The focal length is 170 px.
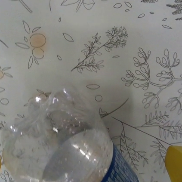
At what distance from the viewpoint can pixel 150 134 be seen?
16.0 cm

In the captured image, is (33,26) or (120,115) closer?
(33,26)

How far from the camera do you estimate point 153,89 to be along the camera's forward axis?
0.15m

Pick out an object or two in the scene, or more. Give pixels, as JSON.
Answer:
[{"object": "clear blue-labelled bottle", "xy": [58, 148]}]

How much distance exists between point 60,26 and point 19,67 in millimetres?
47

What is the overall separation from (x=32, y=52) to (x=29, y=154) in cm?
8.5

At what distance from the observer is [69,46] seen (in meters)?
0.14

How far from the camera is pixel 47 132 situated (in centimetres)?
13.9

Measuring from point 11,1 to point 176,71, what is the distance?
0.15m

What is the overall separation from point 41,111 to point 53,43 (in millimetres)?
57

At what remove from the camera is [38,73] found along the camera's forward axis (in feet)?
0.45

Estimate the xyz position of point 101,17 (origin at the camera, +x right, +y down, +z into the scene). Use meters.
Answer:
(0.009, -0.059, 0.136)

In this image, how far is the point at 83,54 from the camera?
13.9 centimetres

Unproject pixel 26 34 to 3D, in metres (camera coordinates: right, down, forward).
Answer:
(-0.051, -0.045, 0.130)

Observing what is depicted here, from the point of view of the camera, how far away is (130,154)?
6.32 inches

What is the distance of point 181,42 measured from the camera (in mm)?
149
